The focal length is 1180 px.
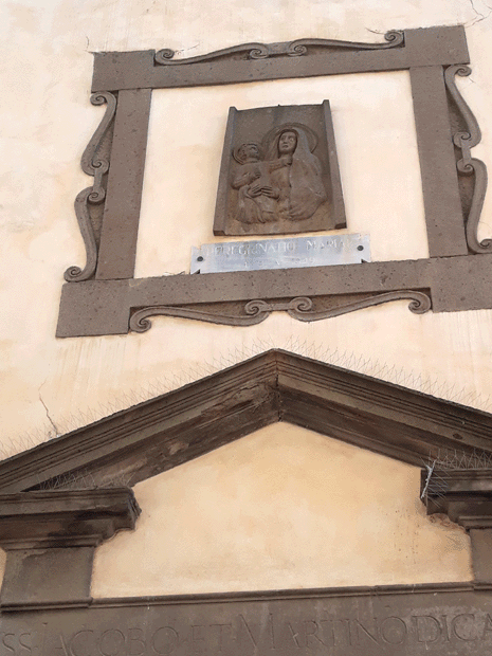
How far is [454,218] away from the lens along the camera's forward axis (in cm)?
514

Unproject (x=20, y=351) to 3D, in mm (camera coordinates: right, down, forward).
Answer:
(-939, 101, 4999)

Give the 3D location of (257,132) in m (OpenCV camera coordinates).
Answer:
(0.06, -0.91, 5.57)

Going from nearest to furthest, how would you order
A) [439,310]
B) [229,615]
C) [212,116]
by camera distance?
1. [229,615]
2. [439,310]
3. [212,116]

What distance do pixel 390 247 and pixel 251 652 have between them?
192 centimetres

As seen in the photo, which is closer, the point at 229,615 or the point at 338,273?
the point at 229,615

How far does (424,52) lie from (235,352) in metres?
1.99

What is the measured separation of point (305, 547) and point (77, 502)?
84cm

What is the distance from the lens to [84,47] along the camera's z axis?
20.3 feet

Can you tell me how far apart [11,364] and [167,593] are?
130cm

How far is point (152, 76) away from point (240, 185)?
3.13 ft

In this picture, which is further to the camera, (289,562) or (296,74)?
(296,74)

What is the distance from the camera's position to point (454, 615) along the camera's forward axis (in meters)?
4.02

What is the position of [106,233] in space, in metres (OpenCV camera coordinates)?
(-0.62, -0.42, 5.35)

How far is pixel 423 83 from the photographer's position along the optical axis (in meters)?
5.70

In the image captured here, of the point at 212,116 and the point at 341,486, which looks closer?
the point at 341,486

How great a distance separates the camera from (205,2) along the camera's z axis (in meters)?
6.33

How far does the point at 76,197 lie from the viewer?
18.1ft

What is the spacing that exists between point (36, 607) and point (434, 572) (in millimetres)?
1418

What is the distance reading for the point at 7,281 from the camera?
5.26 metres

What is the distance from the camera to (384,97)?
18.7ft

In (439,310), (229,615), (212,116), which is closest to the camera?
(229,615)

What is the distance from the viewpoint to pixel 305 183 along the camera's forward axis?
17.5ft
